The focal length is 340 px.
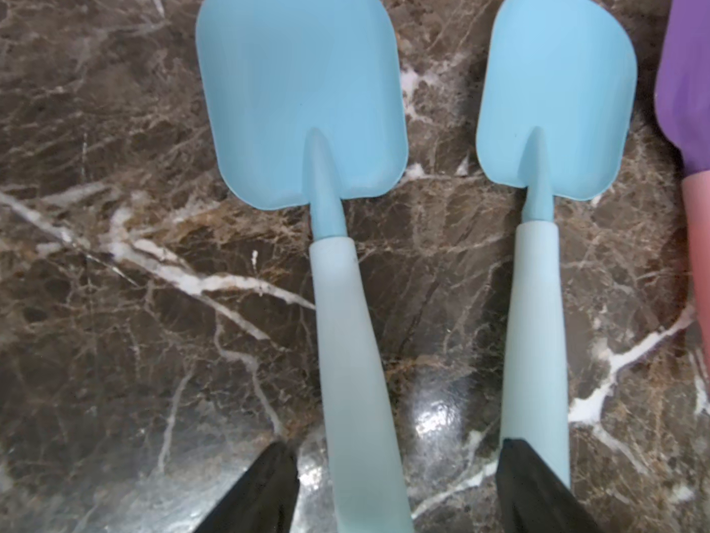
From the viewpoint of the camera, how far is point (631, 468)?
5.82 inches

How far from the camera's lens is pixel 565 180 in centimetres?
14.0

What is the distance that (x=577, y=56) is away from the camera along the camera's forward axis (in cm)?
13.5

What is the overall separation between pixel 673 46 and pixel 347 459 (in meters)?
0.217

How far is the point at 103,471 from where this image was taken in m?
0.133

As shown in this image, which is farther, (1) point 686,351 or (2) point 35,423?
(1) point 686,351

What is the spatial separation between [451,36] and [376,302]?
0.119 metres

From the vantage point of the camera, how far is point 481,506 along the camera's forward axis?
0.466ft

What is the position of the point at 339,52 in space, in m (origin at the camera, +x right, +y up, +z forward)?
(-0.005, 0.076, 0.131)

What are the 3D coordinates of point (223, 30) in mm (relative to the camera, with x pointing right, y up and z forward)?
(-46, 78, 127)

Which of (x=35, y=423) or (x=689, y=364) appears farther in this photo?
(x=689, y=364)

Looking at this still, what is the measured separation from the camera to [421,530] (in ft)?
0.459

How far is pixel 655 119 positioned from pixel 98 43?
0.828 feet

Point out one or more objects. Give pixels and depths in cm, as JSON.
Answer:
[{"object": "pale blue shovels", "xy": [302, 93], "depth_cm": 13.2}]

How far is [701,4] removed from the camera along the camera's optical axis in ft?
0.445

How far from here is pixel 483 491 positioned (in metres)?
0.142

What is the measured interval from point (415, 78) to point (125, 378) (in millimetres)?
161
